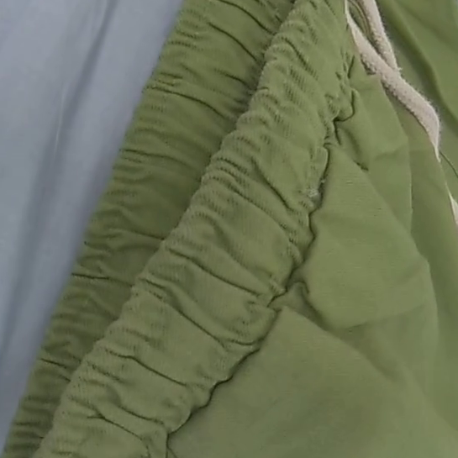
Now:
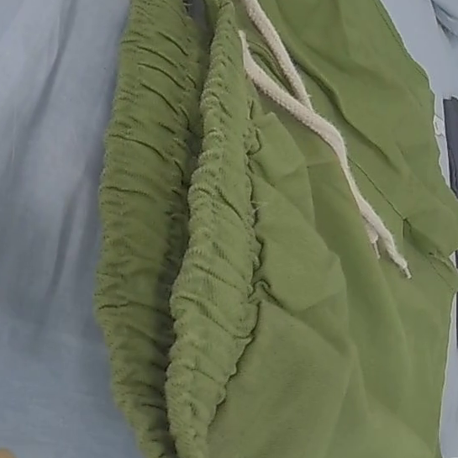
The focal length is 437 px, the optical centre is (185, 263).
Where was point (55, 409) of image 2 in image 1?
out of view
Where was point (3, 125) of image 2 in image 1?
[39, 107]
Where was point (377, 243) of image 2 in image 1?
out of view
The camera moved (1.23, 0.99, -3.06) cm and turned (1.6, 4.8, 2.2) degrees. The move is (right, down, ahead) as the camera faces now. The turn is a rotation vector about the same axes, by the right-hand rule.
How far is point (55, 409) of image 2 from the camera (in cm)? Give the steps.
Same point in image 1: out of view, so can't triangulate
Depth ~ 12.3 cm
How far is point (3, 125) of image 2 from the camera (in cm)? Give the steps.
Same point in image 1: (39, 107)
Lens distortion: too large to triangulate
Depth ~ 11.7 cm
